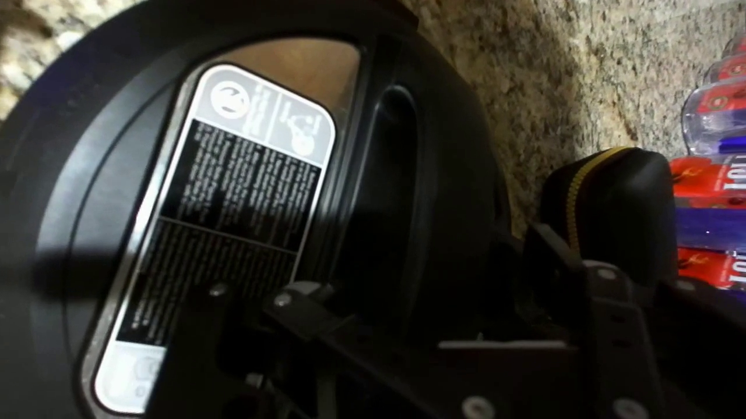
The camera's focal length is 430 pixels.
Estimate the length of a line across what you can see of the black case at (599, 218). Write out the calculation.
Physical size ≈ 9.5 cm
Endpoints: (539, 221), (675, 216)
Apparent size = √((675 - 539)² + (221 - 216)²) = 136 px
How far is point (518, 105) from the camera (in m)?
0.28
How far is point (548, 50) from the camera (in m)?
0.29
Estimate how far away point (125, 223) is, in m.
0.11
